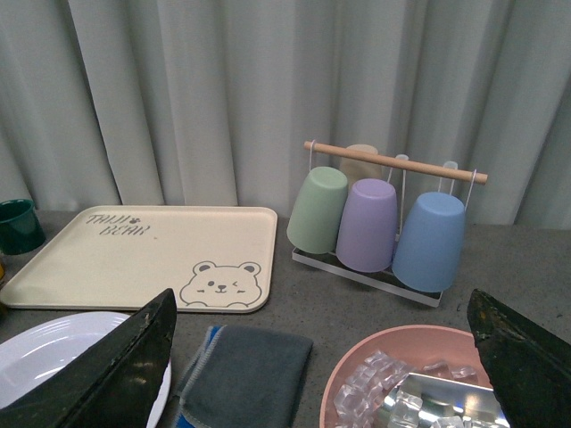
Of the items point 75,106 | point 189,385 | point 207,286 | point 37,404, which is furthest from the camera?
point 75,106

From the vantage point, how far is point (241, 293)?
1.637 feet

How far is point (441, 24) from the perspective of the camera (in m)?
0.53

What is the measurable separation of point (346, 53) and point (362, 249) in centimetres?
32.4

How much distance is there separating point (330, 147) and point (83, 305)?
1.358 ft

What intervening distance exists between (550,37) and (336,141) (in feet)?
1.12

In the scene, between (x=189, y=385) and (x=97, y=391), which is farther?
(x=189, y=385)

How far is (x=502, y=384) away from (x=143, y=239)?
24.10 inches

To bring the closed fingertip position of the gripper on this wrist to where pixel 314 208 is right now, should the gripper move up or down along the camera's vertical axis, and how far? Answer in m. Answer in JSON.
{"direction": "up", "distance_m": 0.036}

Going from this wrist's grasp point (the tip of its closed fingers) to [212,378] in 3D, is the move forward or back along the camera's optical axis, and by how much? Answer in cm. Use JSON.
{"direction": "forward", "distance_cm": 26.9}

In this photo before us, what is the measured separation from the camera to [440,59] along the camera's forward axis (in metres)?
0.56

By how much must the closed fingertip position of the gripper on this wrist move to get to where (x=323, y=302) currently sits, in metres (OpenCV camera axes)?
(0.044, 0.093, 0.388)

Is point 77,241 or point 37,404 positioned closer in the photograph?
point 37,404

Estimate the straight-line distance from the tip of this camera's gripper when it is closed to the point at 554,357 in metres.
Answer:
0.06

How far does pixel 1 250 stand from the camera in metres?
0.59

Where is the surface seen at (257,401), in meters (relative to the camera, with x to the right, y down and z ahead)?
(-0.028, 0.181, 0.348)

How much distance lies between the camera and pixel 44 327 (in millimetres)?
415

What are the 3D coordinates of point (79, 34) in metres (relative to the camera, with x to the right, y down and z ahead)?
(-0.299, -0.268, 0.511)

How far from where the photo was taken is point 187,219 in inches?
26.46

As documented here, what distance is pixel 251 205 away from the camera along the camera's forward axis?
70.2 cm

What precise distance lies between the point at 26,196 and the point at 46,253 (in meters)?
0.20

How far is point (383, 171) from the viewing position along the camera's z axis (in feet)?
1.77

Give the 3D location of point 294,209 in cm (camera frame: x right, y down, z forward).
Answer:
(1.2, -1.3, 50.0)

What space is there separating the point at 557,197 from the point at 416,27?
39.7cm

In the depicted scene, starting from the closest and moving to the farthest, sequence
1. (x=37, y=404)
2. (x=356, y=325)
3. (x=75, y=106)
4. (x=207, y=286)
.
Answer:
(x=37, y=404), (x=356, y=325), (x=207, y=286), (x=75, y=106)

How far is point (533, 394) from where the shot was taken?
3.06 inches

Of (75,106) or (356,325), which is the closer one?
(356,325)
